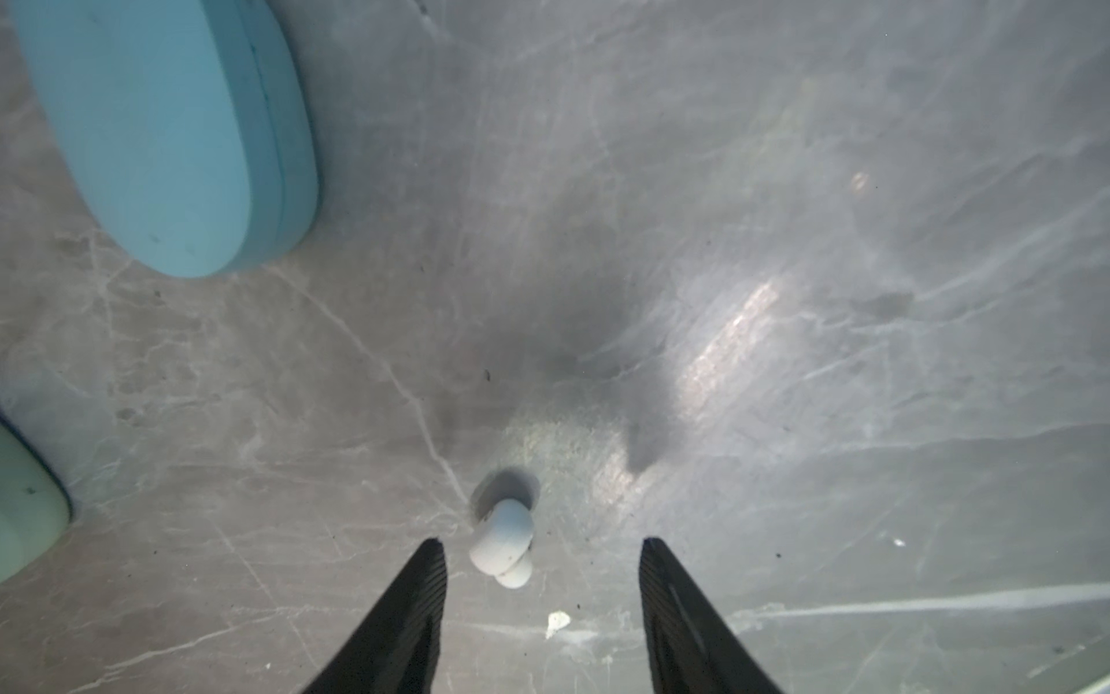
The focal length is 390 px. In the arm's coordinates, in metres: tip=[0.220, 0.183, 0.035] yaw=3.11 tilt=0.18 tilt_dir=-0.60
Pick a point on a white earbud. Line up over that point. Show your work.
White earbud: at (503, 541)
Spot straight below the gripper: (550, 487)
Gap right in the image ≈ -0.012 m
Gap up in the image ≈ -0.007 m
Image right, in the arm's axes = (cos(yaw), sin(yaw)) = (cos(3.11), sin(3.11)) = (-1.000, 0.032)
Image up, in the arm's axes = (-sin(yaw), cos(yaw)) = (-0.032, -1.000)
Move = gap right · image right + gap up · image up = -0.012 · (-1.000, 0.032) + (-0.007) · (-0.032, -1.000) = (0.012, 0.007) m
Goal = tip + move = (0.220, 0.183) + (0.012, 0.007) = (0.232, 0.190) m
Distance to move = √(0.012² + 0.007²) = 0.014 m
Already lined up (within 0.02 m)? 0.014 < 0.02, so yes
